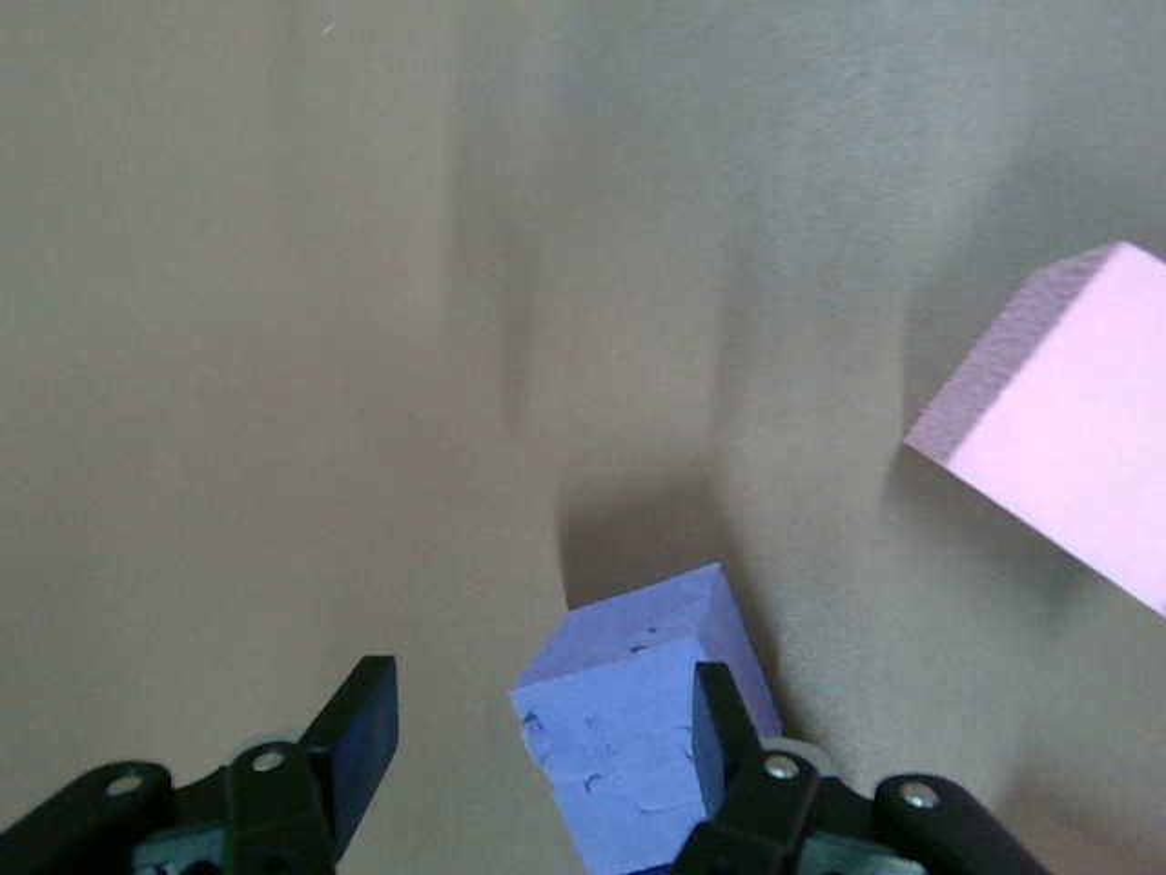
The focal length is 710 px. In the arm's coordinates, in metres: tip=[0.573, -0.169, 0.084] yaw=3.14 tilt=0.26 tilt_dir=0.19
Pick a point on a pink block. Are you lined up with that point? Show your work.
Pink block: at (1050, 418)
Where the gripper would land: (593, 633)
Offset right in the picture ≈ 0.110 m
Offset up in the picture ≈ 0.067 m
Picture right, in the arm's axes = (cos(yaw), sin(yaw)) = (cos(3.14), sin(3.14)) = (-1.000, 0.002)
Picture up, in the arm's axes = (-sin(yaw), cos(yaw)) = (-0.002, -1.000)
Move = offset right · picture right + offset up · picture up = 0.110 · (-1.000, 0.002) + 0.067 · (-0.002, -1.000) = (-0.110, -0.067) m
New position = tip + move = (0.573, -0.169) + (-0.110, -0.067) = (0.463, -0.236) m
Distance to move = √((-0.110)² + (-0.067)²) = 0.129 m
Lined up (within 0.02 m)? 0.129 ≥ 0.02, so no
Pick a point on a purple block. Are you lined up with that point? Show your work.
Purple block: at (602, 700)
Where the gripper would land: (593, 633)
Offset right in the picture ≈ 0.006 m
Offset up in the picture ≈ -0.012 m
Picture right, in the arm's axes = (cos(yaw), sin(yaw)) = (cos(3.14), sin(3.14)) = (-1.000, 0.002)
Picture up, in the arm's axes = (-sin(yaw), cos(yaw)) = (-0.002, -1.000)
Move = offset right · picture right + offset up · picture up = 0.006 · (-1.000, 0.002) + (-0.012) · (-0.002, -1.000) = (-0.006, 0.012) m
New position = tip + move = (0.573, -0.169) + (-0.006, 0.012) = (0.567, -0.157) m
Distance to move = √((-0.006)² + 0.012²) = 0.013 m
Lined up (within 0.02 m)? 0.013 < 0.02, so yes
